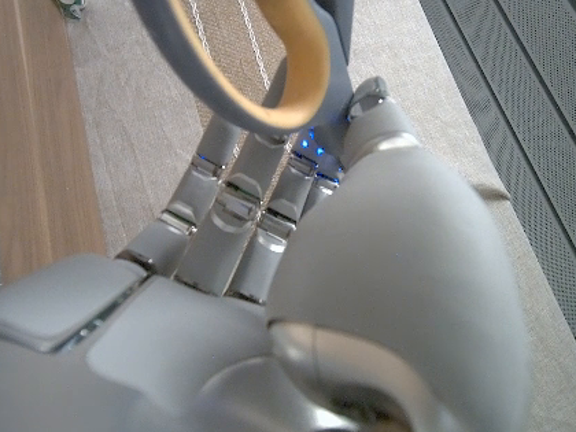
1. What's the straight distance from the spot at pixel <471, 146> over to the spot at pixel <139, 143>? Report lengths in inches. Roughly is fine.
28 in
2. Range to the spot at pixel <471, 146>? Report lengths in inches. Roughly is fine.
27 in
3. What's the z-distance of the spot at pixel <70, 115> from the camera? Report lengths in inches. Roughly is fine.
22 in
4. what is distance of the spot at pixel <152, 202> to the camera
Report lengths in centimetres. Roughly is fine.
59 cm
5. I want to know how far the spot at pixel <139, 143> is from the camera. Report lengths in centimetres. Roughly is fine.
62 cm
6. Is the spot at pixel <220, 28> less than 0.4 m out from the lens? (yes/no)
No
